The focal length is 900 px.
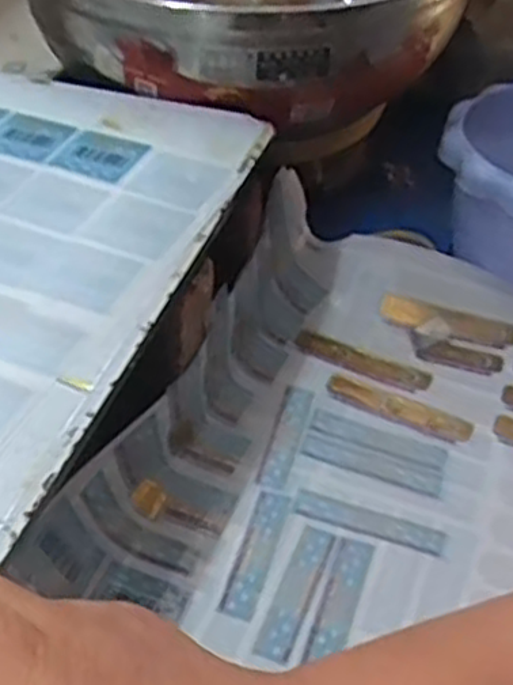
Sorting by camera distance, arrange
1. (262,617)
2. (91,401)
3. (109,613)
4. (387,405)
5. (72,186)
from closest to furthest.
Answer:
(109,613) < (91,401) < (262,617) < (72,186) < (387,405)

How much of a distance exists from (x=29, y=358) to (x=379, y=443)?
0.238 meters

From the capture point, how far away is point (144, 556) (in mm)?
484

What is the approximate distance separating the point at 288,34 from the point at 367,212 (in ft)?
0.682

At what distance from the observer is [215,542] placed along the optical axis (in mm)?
492

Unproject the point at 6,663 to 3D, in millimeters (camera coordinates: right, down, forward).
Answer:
(-62, 80, 217)

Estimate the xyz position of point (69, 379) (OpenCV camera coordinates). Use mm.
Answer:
(-84, 17, 399)

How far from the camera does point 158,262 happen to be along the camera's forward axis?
1.515 ft

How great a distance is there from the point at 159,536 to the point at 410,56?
13.30 inches

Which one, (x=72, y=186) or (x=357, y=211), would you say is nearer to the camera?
(x=72, y=186)

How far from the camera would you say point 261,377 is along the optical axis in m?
0.591

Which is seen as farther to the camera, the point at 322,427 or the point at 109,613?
the point at 322,427

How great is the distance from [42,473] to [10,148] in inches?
9.91

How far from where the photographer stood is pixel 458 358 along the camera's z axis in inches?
24.01

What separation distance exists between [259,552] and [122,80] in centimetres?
30.9

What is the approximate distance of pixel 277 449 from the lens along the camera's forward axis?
54.3 cm

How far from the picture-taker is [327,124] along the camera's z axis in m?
0.623

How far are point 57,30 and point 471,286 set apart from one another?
1.101 ft

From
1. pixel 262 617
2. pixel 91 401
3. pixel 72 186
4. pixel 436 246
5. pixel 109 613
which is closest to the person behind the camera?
pixel 109 613

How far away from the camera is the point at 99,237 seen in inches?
18.77

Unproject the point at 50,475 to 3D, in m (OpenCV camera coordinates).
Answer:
(-0.084, 0.054, 0.361)

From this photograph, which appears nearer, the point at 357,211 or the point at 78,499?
the point at 78,499

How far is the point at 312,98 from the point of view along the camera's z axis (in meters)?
0.575
